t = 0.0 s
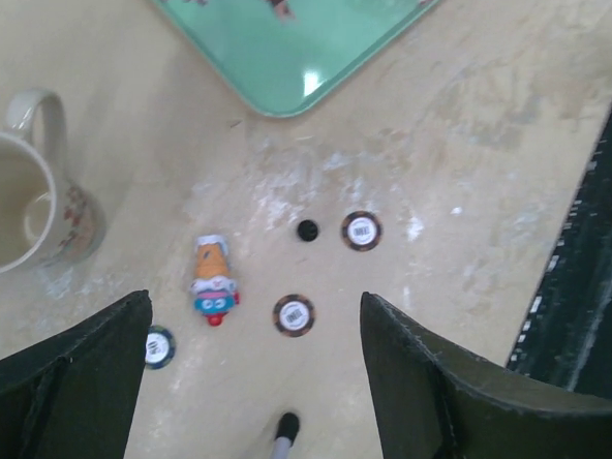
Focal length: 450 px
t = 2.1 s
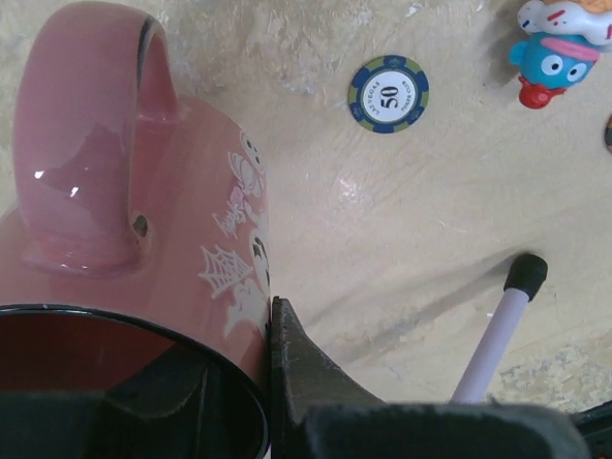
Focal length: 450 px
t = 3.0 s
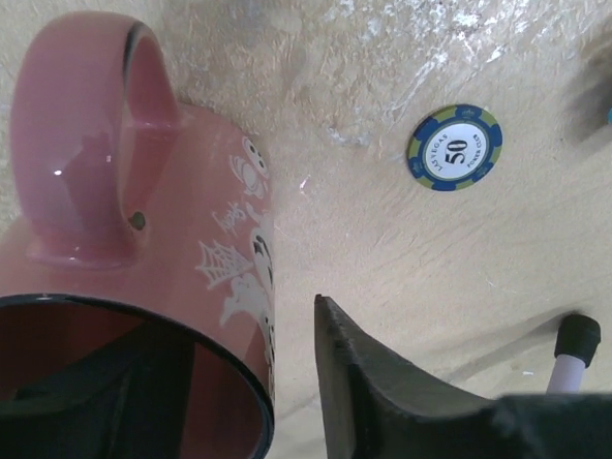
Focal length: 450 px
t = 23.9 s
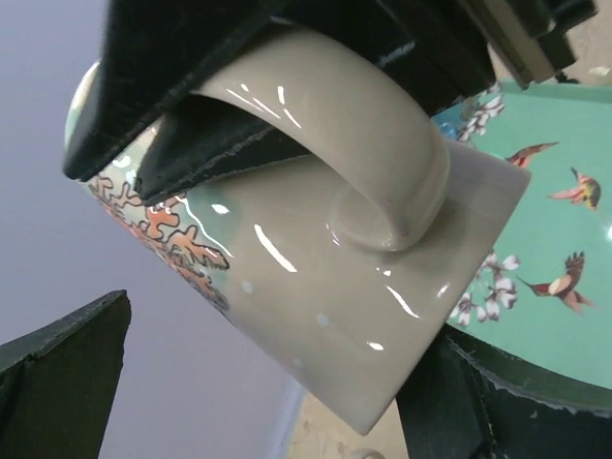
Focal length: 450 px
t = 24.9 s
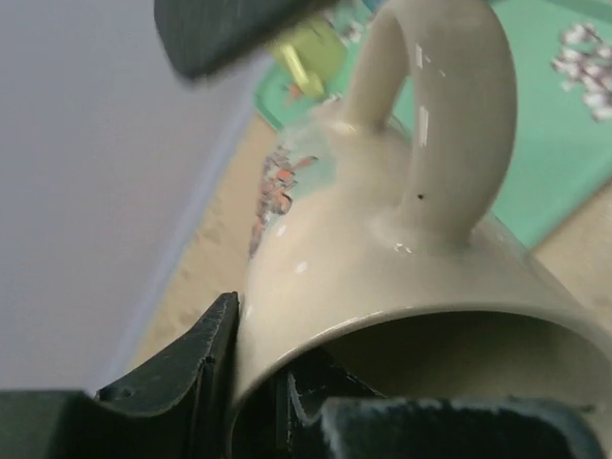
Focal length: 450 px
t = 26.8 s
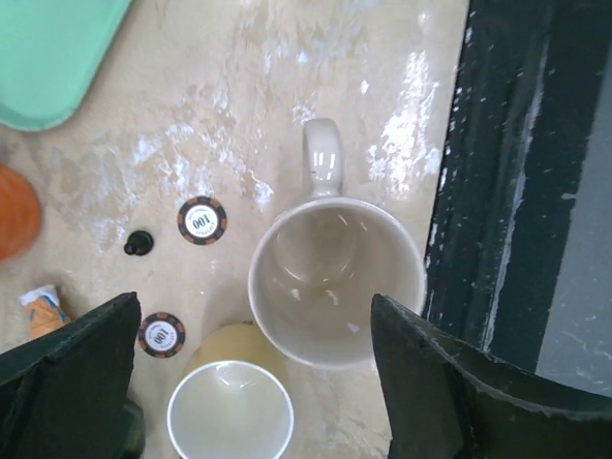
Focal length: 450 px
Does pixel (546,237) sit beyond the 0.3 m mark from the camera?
yes
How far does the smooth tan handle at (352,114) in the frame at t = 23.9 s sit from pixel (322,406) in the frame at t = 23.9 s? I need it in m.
0.633
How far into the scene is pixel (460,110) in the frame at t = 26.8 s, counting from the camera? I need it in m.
0.360
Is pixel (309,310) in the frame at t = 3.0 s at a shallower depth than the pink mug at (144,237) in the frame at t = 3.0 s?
no
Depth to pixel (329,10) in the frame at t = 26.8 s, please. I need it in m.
0.345
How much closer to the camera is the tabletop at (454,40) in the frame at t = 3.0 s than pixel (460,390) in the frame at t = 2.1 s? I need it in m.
0.076
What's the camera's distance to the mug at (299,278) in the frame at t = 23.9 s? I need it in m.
0.104
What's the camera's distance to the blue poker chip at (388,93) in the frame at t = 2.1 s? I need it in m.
0.226
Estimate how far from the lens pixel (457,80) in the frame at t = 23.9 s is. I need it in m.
0.082
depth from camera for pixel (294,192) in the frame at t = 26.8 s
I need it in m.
0.363
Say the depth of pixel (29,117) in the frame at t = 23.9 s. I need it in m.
0.486
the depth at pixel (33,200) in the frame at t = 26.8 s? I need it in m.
0.338
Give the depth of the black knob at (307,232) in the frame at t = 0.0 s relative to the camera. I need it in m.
0.425
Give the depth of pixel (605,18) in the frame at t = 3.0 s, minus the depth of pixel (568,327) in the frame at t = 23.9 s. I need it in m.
-0.260
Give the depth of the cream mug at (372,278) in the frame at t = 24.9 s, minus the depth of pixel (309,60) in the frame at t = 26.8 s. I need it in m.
-0.268
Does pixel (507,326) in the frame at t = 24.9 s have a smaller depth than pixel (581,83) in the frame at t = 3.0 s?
yes
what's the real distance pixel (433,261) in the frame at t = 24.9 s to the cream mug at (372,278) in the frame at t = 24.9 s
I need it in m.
0.012
